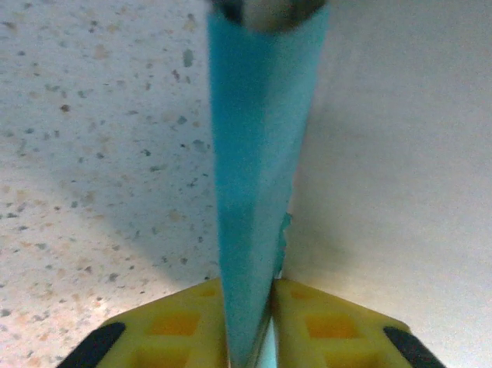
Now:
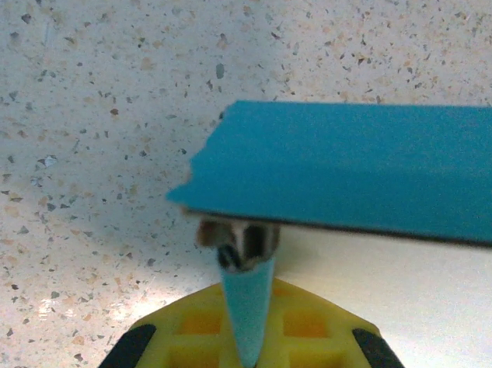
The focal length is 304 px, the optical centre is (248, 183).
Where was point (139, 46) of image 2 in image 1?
[91, 30]
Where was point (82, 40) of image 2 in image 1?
[22, 25]
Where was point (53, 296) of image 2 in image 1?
[3, 314]
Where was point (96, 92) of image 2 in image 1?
[43, 85]
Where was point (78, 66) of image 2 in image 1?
[20, 56]
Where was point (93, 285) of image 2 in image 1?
[48, 302]
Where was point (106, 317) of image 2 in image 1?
[64, 336]
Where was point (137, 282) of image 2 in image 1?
[99, 299]
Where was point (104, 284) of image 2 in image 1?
[61, 301]
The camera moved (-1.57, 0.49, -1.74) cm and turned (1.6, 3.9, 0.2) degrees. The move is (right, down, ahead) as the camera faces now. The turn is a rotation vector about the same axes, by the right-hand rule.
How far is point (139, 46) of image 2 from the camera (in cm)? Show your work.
In image 1: (91, 30)
Lens distortion: small
With the camera's turn undone = (91, 30) rotated by (-1.6, -3.9, -0.2) degrees = (66, 35)
Disparity in x = 66 - 139 = -73 px
Pixels from centre = 66 - 248 = -182 px
Depth = (focal length * move right - pixels from centre * move ahead) / disparity = (304 * (-1.57) - (-182) * (-1.74)) / (-73) = (-477.28 - 316.68) / (-73) = -793.96 / (-73) = 10.9 cm
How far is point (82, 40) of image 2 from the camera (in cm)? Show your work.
In image 1: (22, 25)
Lens distortion: small
With the camera's turn undone = (22, 25) rotated by (-1.6, -3.9, -0.2) degrees = (-9, 28)
Disparity in x = -9 - 82 = -91 px
Pixels from centre = -9 - 248 = -257 px
Depth = (focal length * move right - pixels from centre * move ahead) / disparity = (304 * (-1.57) - (-257) * (-1.74)) / (-91) = (-477.28 - 447.18) / (-91) = -924.46 / (-91) = 10.2 cm
